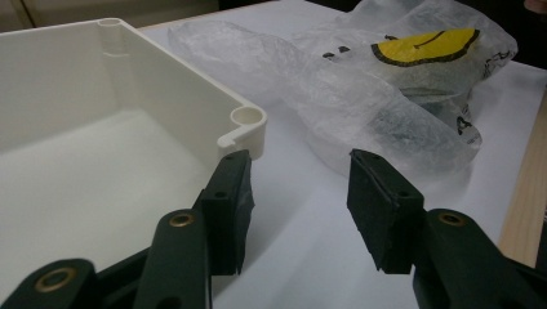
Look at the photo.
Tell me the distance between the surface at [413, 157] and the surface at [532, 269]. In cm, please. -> Roughly 14 cm
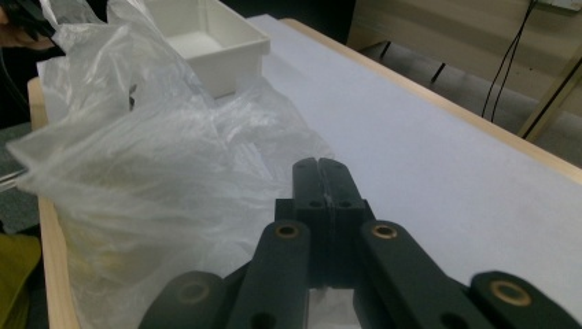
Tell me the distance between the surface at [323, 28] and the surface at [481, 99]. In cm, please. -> Roughly 102 cm
